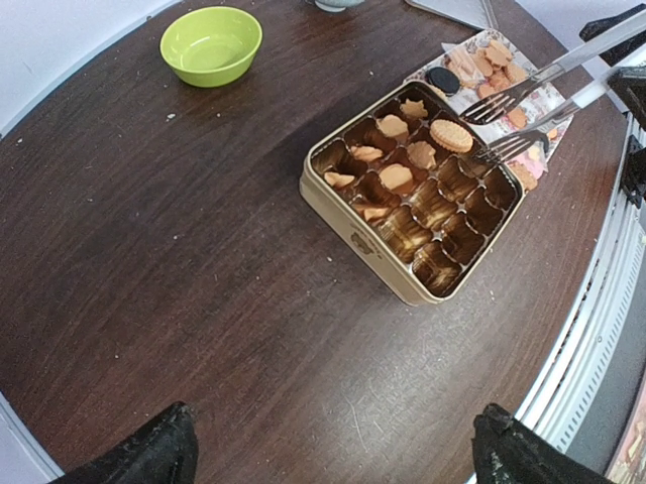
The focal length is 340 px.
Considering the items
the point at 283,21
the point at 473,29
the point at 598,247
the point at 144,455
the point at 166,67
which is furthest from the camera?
the point at 473,29

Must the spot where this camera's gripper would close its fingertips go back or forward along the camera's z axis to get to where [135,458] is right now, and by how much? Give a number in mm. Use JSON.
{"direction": "back", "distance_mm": 33}

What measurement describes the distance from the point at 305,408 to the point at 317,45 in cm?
42.8

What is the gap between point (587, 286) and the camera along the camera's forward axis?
398 mm

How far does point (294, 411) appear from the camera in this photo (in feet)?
0.959

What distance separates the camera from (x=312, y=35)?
1.289 ft

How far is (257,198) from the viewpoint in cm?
33.0

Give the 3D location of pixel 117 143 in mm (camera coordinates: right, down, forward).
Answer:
(-236, -120, 311)

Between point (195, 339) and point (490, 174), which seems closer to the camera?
point (195, 339)

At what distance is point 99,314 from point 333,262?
0.239 meters

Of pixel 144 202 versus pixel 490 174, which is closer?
pixel 144 202

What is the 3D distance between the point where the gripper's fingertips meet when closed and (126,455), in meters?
0.060

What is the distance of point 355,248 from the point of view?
0.330 m

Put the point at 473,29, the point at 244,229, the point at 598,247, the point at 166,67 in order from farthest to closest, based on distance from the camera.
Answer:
the point at 473,29 > the point at 598,247 > the point at 166,67 > the point at 244,229

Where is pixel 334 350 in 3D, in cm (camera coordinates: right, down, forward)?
(0.3, 9.3, 31.3)

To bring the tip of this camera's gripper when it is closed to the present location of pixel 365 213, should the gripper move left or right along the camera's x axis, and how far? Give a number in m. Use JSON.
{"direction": "right", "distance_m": 0.029}

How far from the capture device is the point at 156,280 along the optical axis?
0.961 ft

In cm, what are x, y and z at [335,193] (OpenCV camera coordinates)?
(0.3, -5.1, 28.6)

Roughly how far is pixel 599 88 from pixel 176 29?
1.369 feet

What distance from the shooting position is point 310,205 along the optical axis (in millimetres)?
333

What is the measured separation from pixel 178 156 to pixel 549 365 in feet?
1.655

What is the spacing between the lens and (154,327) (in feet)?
0.930

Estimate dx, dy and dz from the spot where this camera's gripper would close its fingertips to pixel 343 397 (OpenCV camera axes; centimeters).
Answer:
(1.0, 8.6, 21.1)

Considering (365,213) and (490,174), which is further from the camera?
(490,174)

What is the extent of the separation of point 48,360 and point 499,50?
0.728 meters

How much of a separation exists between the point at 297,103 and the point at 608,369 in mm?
575

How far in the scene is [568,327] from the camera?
0.375m
